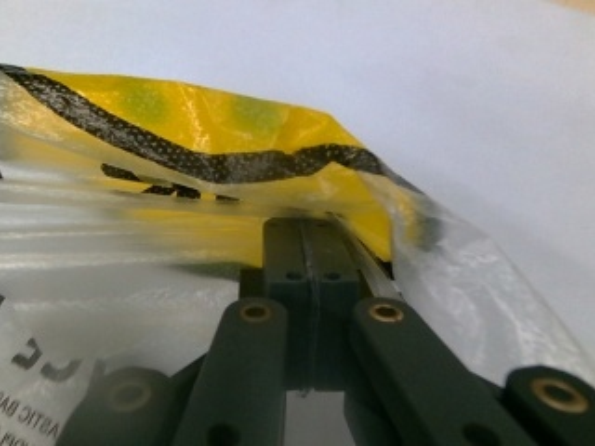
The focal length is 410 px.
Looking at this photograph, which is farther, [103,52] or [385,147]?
[103,52]

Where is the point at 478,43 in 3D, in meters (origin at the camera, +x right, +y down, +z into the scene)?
(0.077, -0.077, 0.180)

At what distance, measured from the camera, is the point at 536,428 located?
0.180 ft

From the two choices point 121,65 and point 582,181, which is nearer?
point 582,181

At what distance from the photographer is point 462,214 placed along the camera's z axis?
0.126 m

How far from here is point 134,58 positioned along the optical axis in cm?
20.0

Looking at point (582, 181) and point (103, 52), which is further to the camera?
point (103, 52)

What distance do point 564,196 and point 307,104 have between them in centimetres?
9.7

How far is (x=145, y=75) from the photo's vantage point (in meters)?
0.192

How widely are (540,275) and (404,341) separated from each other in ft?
0.244

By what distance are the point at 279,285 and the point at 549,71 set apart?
0.154m

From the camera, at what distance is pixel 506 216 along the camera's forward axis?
13.8cm

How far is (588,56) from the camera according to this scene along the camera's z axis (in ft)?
0.560

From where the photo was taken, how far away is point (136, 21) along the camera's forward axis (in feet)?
0.715

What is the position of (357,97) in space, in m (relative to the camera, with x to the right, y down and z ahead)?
(0.025, -0.052, 0.171)

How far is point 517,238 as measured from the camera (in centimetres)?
13.1

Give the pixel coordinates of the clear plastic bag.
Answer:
(6, 307)

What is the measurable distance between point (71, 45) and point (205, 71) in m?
0.090
